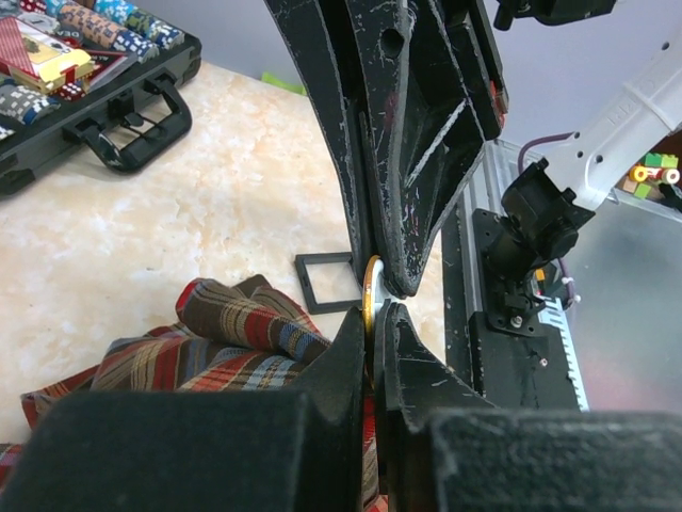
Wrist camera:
The depth of the gold-edged brooch at x=370, y=290 is 14 centimetres.
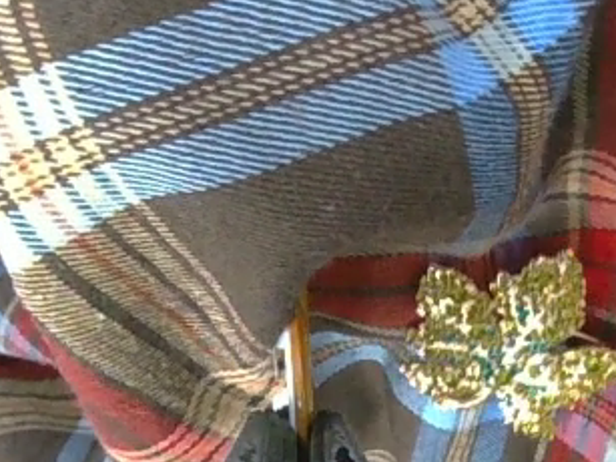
The depth of the brooch at x=514, y=338 is 17 centimetres.
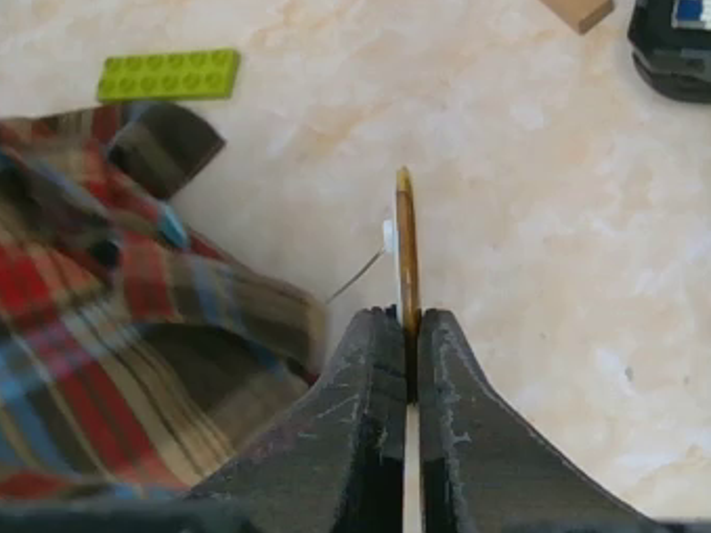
The depth of the surface at x=579, y=361 is 42 centimetres.
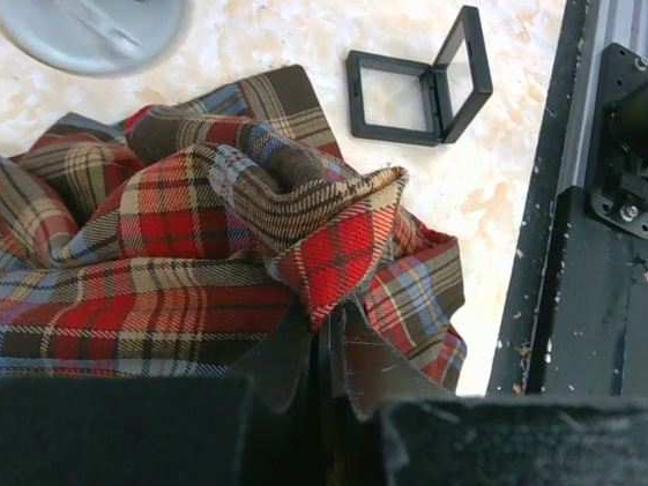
The depth of the brooch at x=76, y=23 is 11 centimetres.
